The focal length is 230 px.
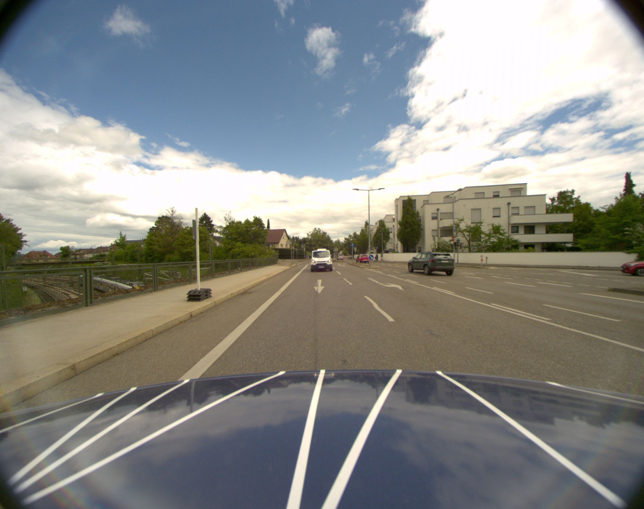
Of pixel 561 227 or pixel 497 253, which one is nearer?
pixel 497 253

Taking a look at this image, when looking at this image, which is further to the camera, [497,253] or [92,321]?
[497,253]

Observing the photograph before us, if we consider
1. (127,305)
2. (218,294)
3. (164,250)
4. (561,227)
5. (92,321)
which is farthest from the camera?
(164,250)

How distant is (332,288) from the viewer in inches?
439

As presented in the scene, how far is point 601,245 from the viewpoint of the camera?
23504 mm

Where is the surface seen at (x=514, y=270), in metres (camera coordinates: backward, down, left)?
(-21.94, 1.31, -18.52)

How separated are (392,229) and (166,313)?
60961 millimetres

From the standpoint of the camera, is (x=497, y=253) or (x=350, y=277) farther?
(x=497, y=253)

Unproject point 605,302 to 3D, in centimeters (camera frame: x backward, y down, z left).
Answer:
(-752, 152, -938)

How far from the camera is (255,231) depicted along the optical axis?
41.8m

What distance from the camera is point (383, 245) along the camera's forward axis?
183 feet

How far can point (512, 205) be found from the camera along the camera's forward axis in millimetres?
34335

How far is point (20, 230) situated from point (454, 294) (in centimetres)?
7096

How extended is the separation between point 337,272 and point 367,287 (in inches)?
369

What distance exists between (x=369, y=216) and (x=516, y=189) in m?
28.5

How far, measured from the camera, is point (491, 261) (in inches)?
1192

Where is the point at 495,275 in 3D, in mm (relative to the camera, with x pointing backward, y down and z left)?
(-17111, 1366, -13025)

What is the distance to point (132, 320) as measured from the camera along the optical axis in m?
5.56

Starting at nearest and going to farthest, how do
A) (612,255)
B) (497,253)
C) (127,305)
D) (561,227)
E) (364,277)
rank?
(127,305) < (364,277) < (612,255) < (497,253) < (561,227)

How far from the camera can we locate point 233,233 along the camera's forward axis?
138ft

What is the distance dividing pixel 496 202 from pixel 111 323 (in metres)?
44.3

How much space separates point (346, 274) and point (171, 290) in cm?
1179

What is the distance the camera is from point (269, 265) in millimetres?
28901
